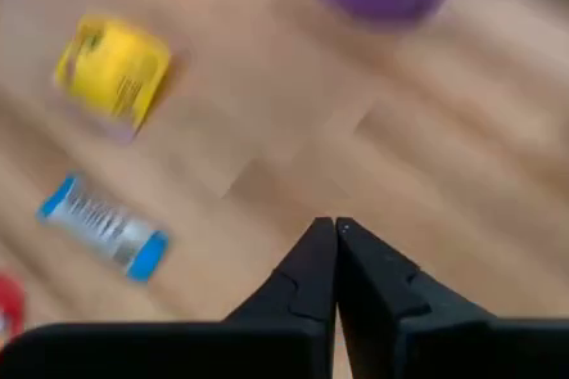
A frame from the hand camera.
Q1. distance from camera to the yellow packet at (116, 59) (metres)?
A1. In this image, the depth of the yellow packet at (116, 59) is roughly 0.300 metres.

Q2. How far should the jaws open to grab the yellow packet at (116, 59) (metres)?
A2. Edge to edge, the yellow packet at (116, 59) spans 0.072 metres.

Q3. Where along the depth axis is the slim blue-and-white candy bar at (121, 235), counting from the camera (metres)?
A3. From the lens, the slim blue-and-white candy bar at (121, 235) is about 0.278 metres away.

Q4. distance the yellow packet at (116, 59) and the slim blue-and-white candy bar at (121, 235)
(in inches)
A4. The distance from the yellow packet at (116, 59) to the slim blue-and-white candy bar at (121, 235) is 5.0 inches.

